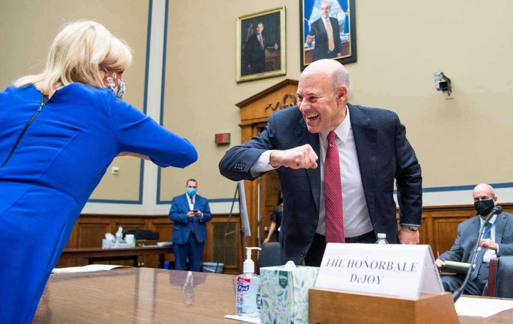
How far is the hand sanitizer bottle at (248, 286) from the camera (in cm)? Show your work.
Edge pixels: (249, 247), (247, 316)
Physical size ~ 17.3 cm
Size in the image = sqrt((249 - 247)**2 + (316 - 247)**2) = 69 px
Focal length ~ 430 px
Depth = focal length * physical size / size in the image = 430 * 17.3 / 69 = 107.8 cm
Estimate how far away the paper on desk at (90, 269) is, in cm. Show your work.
Edge pixels: (51, 272), (120, 265)
Physical size ~ 37.0 cm
Size in the image = sqrt((120 - 51)**2 + (272 - 265)**2) = 69 px
Depth = focal length * physical size / size in the image = 430 * 37.0 / 69 = 230.6 cm
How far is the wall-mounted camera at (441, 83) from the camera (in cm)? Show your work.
Edge pixels: (433, 74), (449, 95)
Physical size ~ 35.3 cm
Size in the image = sqrt((449 - 433)**2 + (95 - 74)**2) = 26 px
Depth = focal length * physical size / size in the image = 430 * 35.3 / 26 = 583.8 cm
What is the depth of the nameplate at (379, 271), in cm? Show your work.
Edge pixels: (316, 278), (441, 281)
Physical size ~ 23.2 cm
Size in the image = sqrt((441 - 316)**2 + (281 - 278)**2) = 125 px
Depth = focal length * physical size / size in the image = 430 * 23.2 / 125 = 79.8 cm
